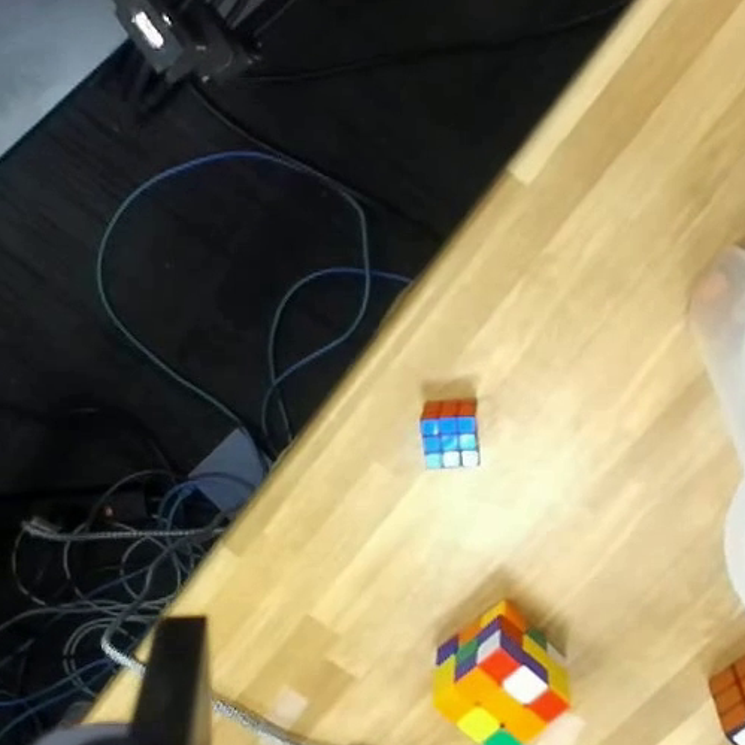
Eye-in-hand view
How much is the width of the scrambled multicoloured cube @ column 496, row 663, in cm? Tell me briefly.
7.6 cm or so.

Tell me the distance from the viewpoint to the scrambled multicoloured cube @ column 496, row 663. (Unit: cm) Tell me briefly.
Around 60.5 cm.

